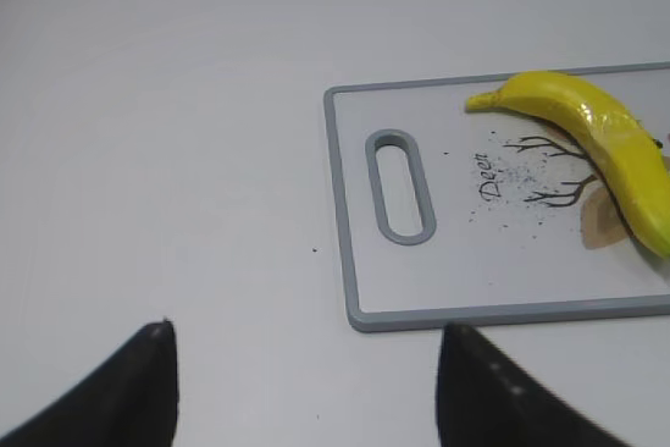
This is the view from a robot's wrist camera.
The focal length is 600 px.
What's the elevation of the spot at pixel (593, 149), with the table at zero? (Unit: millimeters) Its height is 21 mm.
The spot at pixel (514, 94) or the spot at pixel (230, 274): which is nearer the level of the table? The spot at pixel (230, 274) is lower.
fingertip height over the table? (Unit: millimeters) The tips are 224 mm up.
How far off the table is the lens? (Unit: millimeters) The camera is at 338 mm.
